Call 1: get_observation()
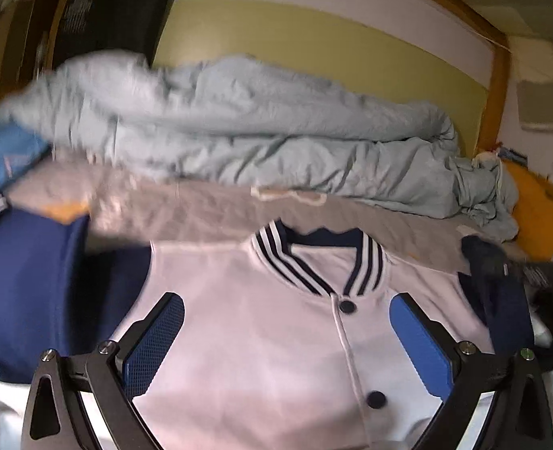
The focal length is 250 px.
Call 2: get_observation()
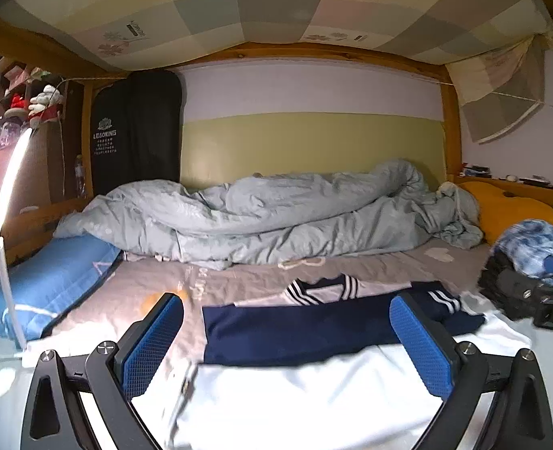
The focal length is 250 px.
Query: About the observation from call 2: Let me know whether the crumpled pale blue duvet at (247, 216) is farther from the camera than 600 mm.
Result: yes
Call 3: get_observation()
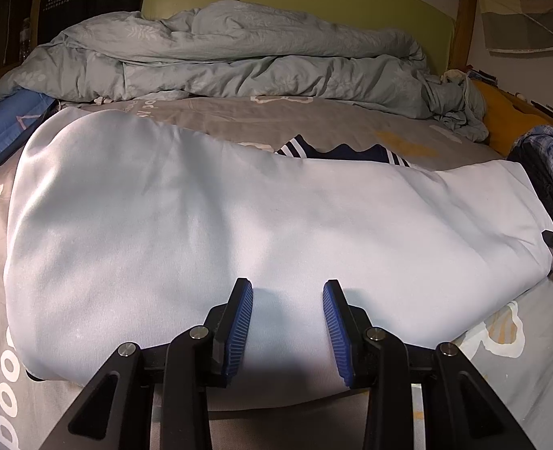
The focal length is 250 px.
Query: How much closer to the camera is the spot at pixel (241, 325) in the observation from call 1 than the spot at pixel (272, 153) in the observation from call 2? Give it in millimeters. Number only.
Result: 916
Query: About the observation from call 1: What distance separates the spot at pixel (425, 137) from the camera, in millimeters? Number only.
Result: 621
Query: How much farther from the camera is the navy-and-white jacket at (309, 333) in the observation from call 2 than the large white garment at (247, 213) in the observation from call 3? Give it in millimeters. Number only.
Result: 278
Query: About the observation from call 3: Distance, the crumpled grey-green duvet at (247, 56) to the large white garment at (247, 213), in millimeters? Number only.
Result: 528
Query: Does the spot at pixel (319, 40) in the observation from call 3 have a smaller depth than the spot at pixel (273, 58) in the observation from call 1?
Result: yes
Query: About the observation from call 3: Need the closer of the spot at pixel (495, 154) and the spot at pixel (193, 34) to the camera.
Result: spot at pixel (193, 34)
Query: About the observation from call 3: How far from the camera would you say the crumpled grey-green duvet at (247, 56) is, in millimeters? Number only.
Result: 495
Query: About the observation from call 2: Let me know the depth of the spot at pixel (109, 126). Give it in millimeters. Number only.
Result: 940
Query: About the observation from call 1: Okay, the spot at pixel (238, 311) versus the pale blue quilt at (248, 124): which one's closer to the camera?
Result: spot at pixel (238, 311)
